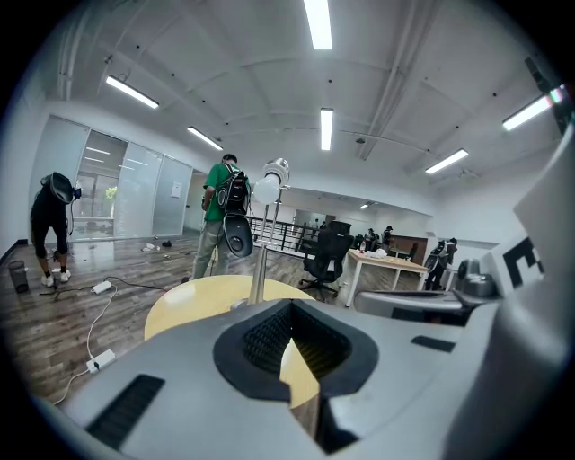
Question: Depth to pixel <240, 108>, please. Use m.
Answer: Its depth is about 2.76 meters.

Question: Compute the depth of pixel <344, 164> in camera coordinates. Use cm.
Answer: Roughly 378 centimeters.

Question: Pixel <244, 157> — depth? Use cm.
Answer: Estimated at 448 centimeters.

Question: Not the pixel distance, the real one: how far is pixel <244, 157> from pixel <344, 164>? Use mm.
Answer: Just about 3458 millimeters.

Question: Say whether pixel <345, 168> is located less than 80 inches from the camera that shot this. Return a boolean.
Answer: false

